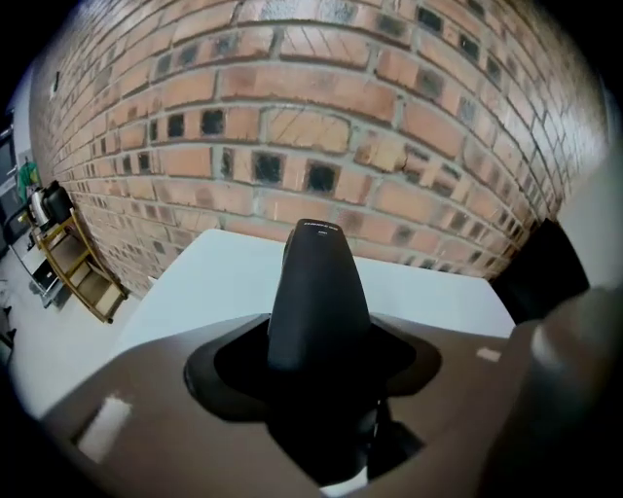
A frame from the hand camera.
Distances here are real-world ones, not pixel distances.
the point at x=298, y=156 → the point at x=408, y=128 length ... 32.1 centimetres
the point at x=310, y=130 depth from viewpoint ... 33.8 centimetres
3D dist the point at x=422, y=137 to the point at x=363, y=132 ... 17.8 centimetres
